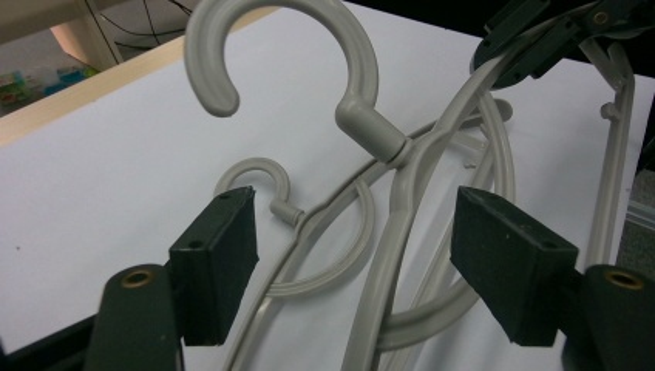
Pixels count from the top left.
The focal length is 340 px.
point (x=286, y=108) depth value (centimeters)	37
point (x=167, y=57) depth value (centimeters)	46
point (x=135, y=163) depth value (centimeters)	31
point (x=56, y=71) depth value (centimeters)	153
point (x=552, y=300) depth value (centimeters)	7
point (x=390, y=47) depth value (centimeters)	46
